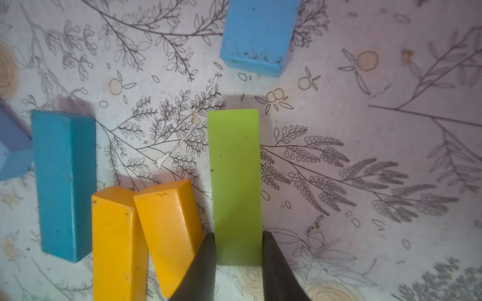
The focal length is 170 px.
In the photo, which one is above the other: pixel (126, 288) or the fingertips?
The fingertips.
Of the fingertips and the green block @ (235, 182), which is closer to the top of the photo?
The green block @ (235, 182).
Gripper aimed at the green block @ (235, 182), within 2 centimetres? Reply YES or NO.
NO.
